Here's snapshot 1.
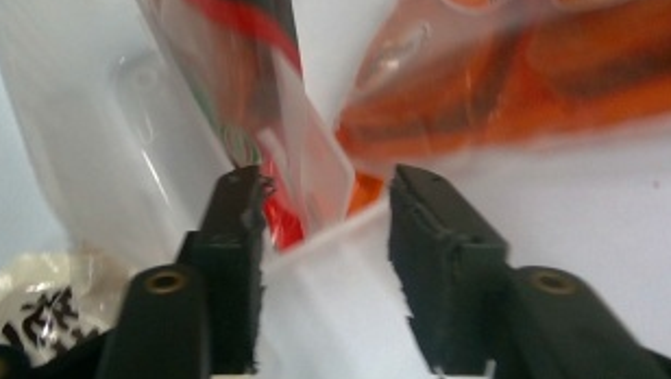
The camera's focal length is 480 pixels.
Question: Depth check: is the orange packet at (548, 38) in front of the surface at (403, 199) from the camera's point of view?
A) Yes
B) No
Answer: B)

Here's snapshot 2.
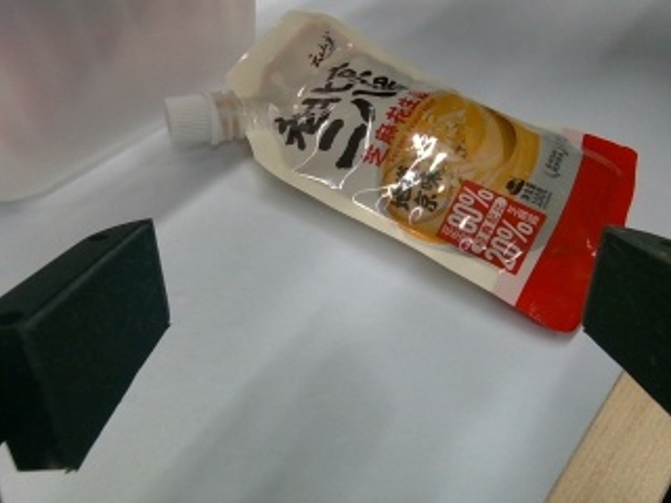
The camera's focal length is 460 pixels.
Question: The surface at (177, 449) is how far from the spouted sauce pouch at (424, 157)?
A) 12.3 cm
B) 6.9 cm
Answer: A)

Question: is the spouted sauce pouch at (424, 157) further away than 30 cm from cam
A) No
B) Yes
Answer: A)

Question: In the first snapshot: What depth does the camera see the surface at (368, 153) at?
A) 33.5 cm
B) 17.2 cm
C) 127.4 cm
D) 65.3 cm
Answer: B)

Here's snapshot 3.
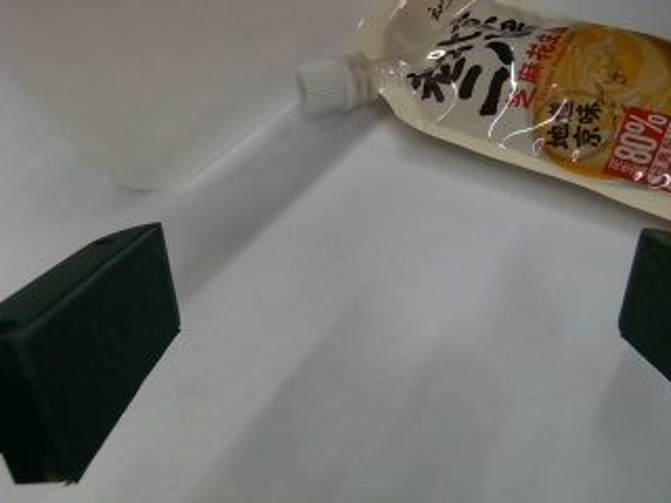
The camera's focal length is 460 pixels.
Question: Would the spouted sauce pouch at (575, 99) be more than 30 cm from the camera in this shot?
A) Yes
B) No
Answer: B)

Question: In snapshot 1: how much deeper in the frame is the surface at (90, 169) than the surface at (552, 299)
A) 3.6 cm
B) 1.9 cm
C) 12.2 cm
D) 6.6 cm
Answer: C)

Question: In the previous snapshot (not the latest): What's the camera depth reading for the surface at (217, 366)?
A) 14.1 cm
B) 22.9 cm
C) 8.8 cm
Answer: A)

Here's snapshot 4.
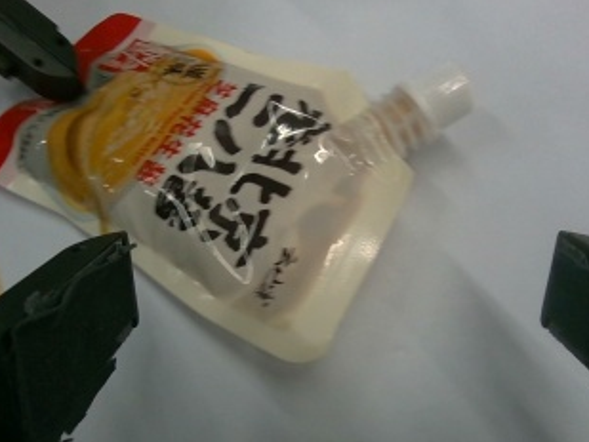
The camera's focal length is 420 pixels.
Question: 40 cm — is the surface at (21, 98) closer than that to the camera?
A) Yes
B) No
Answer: A)

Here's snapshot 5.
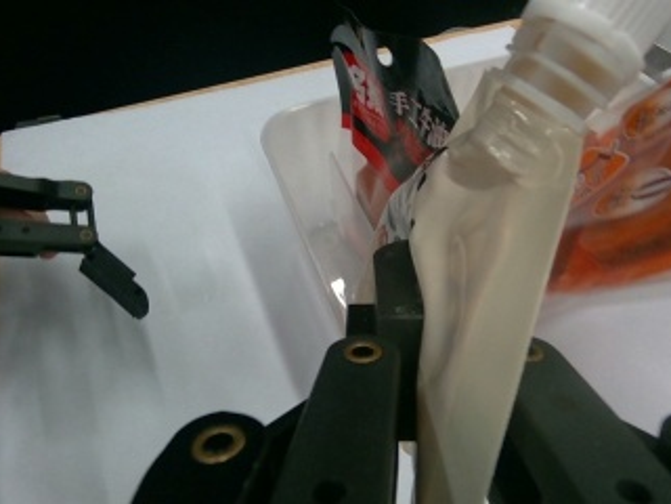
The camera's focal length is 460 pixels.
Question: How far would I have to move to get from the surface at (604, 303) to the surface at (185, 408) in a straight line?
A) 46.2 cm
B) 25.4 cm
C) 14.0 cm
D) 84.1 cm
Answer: B)

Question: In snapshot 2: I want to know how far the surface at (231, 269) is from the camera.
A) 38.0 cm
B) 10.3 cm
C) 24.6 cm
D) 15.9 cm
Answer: D)

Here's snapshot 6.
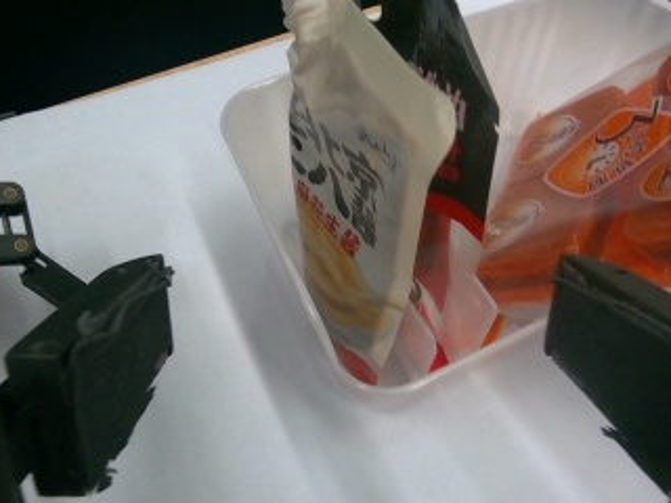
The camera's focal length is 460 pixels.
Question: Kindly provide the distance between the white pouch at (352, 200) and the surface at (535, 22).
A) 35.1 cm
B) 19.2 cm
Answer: B)

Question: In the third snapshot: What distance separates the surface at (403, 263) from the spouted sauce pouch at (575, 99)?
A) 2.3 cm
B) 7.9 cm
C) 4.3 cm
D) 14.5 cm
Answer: B)

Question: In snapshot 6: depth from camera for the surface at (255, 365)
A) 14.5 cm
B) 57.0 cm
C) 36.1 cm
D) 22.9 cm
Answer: D)

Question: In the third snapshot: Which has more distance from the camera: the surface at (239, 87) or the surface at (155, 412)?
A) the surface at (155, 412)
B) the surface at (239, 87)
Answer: B)

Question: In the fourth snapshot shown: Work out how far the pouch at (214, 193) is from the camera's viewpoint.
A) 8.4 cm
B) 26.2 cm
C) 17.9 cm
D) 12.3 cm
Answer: D)

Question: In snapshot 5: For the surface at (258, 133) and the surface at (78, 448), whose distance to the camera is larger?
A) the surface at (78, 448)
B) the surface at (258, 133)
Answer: B)

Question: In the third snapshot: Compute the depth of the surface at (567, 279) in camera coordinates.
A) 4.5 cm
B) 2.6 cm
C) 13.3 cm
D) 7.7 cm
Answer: C)

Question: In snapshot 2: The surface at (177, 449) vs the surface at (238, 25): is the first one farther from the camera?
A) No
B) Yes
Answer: A)

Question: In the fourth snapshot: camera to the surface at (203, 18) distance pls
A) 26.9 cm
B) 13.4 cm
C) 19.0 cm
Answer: C)

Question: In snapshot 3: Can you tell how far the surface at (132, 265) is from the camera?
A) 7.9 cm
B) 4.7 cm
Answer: A)

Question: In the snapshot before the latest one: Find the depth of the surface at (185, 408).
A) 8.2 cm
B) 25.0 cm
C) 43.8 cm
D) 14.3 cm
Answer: B)

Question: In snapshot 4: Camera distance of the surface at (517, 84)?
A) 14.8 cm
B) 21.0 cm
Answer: A)

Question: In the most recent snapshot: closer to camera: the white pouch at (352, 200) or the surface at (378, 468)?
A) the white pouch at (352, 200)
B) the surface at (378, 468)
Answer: A)

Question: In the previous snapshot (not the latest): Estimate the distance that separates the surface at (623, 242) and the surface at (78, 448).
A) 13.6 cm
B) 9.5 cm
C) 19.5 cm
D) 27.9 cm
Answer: D)

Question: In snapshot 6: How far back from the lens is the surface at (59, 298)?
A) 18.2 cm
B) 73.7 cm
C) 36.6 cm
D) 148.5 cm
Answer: A)

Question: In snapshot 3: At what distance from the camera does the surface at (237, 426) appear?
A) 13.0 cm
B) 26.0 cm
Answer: A)

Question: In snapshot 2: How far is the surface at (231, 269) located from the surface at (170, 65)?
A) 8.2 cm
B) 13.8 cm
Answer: A)

